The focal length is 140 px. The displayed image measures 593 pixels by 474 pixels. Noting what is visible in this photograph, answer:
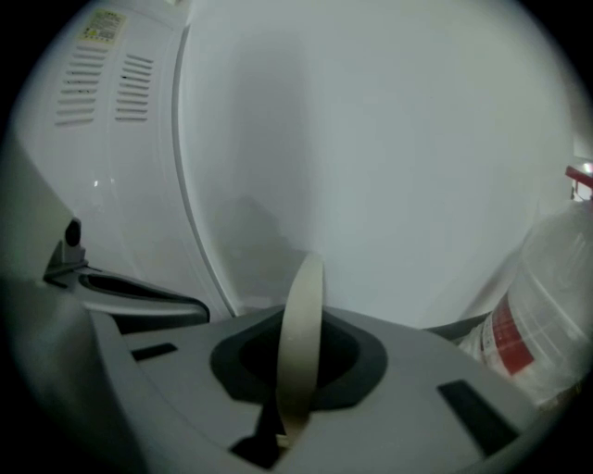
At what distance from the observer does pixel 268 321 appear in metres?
0.073

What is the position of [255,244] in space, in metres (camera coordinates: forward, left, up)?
(0.210, 0.069, -0.014)

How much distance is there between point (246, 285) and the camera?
0.843ft

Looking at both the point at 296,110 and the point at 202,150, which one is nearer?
the point at 296,110

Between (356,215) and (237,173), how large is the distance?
0.533 feet

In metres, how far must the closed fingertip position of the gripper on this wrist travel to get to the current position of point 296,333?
0.035

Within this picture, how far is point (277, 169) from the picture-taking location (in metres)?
0.157

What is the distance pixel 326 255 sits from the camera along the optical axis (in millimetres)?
196

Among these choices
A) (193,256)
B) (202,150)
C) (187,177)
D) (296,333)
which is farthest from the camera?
(193,256)

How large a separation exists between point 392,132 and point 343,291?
23.2 centimetres

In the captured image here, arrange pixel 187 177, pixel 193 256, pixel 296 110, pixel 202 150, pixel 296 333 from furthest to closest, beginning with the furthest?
pixel 193 256 → pixel 187 177 → pixel 202 150 → pixel 296 110 → pixel 296 333

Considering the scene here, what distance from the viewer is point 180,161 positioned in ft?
0.567

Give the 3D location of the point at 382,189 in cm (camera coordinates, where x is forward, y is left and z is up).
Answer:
(14.4, -9.5, 5.4)

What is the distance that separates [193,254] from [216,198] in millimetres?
124

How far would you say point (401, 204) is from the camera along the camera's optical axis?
0.145m

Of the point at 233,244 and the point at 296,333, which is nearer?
the point at 296,333

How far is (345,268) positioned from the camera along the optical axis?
0.655 ft

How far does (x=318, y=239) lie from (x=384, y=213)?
0.091 m

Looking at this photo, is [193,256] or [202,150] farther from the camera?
[193,256]

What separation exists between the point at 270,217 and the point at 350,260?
0.129 m

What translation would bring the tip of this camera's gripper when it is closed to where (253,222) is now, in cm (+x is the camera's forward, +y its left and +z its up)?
(8.7, 6.0, 7.2)

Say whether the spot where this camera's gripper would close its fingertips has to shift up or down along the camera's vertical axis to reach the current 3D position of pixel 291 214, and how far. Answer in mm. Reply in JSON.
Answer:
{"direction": "up", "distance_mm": 81}

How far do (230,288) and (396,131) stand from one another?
37.9 centimetres

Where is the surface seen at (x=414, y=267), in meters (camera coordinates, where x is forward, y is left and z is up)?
(0.175, -0.175, -0.047)

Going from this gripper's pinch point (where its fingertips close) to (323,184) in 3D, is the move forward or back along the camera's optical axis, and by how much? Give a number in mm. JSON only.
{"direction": "forward", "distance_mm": 49}

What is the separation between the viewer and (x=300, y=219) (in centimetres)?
17.9

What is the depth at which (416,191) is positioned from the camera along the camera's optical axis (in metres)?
0.134
